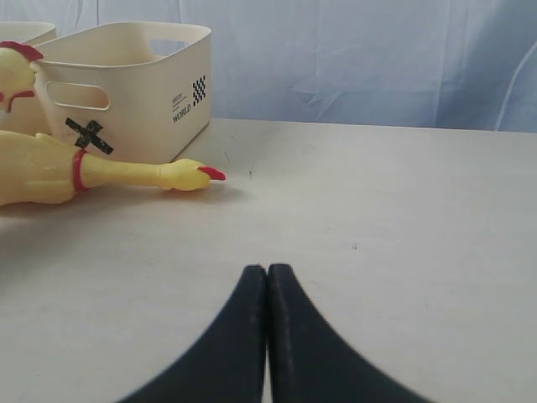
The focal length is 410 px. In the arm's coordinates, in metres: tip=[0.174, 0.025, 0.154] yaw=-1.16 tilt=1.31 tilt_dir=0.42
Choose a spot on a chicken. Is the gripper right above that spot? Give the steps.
Chicken: pixel (44, 170)
Going straight down, the gripper lands: below the picture
Gap right in the picture ≈ -0.237 m
Gap up in the picture ≈ 0.297 m
Picture right, in the arm's axes = (cos(yaw), sin(yaw)) = (cos(-1.16), sin(-1.16)) = (0.399, -0.917)
Picture up, in the arm's axes = (-sin(yaw), cos(yaw)) = (0.917, 0.399)
Move = gap right × picture right + gap up × picture up = -0.237 × (0.399, -0.917) + 0.297 × (0.917, 0.399) = (0.178, 0.336) m
Goal = tip + move = (0.174, 0.025) + (0.178, 0.336) = (0.352, 0.361) m
Distance to move = √(0.178² + 0.336²) = 0.380 m
Lined up (within 0.02 m)? 0.380 ≥ 0.02, so no
